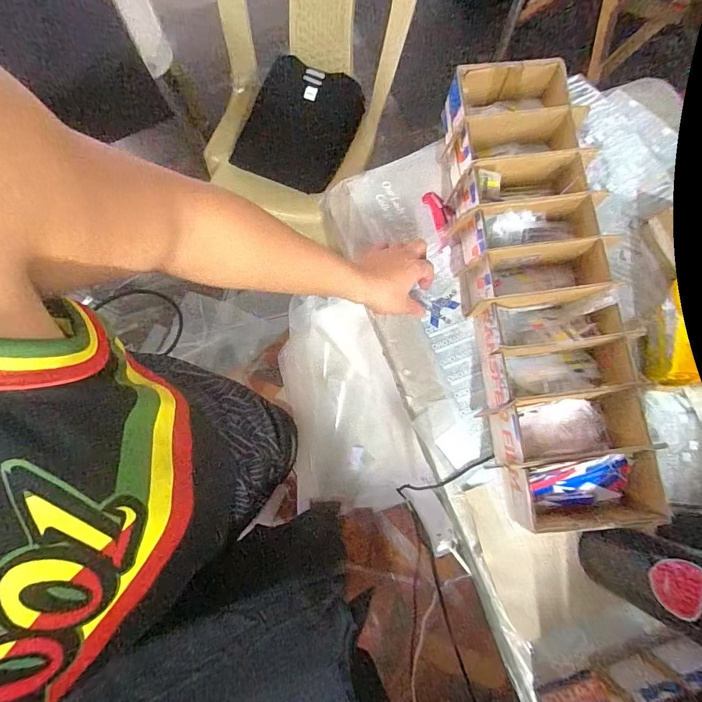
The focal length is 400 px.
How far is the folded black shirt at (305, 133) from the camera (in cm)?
104.2
